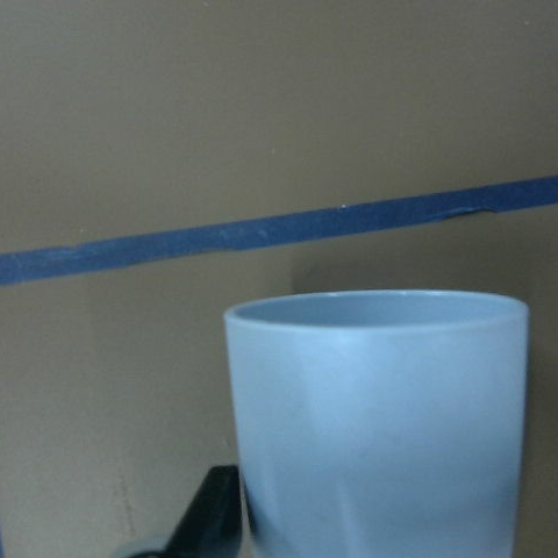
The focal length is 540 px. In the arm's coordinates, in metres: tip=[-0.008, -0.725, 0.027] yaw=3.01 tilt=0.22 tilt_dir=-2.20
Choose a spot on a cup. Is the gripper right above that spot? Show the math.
Cup: pixel (379, 400)
Where the gripper would land: (400, 475)
Offset right in the image: about -0.011 m
Offset up in the image: about 0.028 m
Image right, in the arm's axes = (cos(yaw), sin(yaw)) = (cos(3.01), sin(3.01)) = (-0.991, 0.131)
Image up, in the arm's axes = (-sin(yaw), cos(yaw)) = (-0.131, -0.991)
Move = offset right * image right + offset up * image up = -0.011 * (-0.991, 0.131) + 0.028 * (-0.131, -0.991) = (0.007, -0.029) m
Goal = tip + move = (-0.008, -0.725) + (0.007, -0.029) = (-0.001, -0.754) m
Distance to move = sqrt(0.007^2 + (-0.029)^2) = 0.030 m
Lined up (within 0.02 m)? 0.030 >= 0.02, so no
